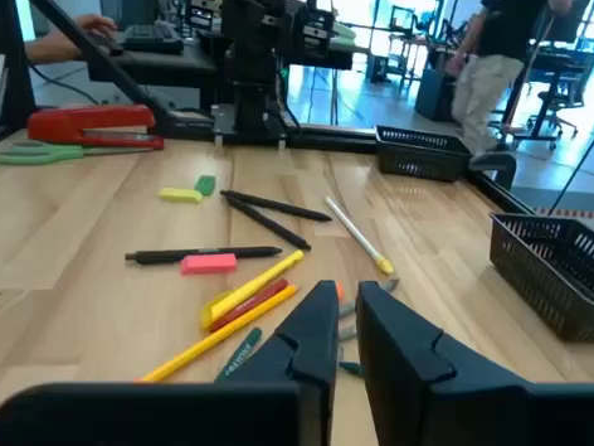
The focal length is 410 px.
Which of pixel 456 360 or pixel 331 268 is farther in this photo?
pixel 331 268

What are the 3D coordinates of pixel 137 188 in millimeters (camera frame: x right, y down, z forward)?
(-195, -42, 510)

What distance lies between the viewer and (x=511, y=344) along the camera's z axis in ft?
1.088

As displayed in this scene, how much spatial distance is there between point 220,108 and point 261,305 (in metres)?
0.560

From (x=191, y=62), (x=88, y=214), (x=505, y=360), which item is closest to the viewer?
(x=505, y=360)

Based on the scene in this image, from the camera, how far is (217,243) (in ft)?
1.371

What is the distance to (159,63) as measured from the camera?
101.3 centimetres

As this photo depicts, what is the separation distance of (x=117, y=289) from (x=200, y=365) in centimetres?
11.1

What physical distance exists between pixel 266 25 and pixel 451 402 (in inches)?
21.13

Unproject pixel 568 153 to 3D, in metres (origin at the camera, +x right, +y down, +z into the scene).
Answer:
(2.887, -0.744, 4.227)

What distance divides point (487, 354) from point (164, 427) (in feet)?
1.105

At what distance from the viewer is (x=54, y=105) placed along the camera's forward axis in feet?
2.372

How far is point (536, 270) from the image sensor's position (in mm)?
357

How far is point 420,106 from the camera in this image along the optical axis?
4.507 meters

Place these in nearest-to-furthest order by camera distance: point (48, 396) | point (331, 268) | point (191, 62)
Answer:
1. point (48, 396)
2. point (331, 268)
3. point (191, 62)

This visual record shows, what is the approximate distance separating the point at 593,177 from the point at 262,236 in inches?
164.20

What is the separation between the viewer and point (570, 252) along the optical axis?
0.439m

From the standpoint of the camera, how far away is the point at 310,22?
0.524 meters

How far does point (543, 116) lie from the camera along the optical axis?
13.426 ft

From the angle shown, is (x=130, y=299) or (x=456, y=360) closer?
(x=456, y=360)

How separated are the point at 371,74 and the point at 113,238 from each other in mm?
5127

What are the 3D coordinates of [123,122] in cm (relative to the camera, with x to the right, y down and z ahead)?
(-25.8, -14.9, 62.0)

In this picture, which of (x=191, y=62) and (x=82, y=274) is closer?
(x=82, y=274)
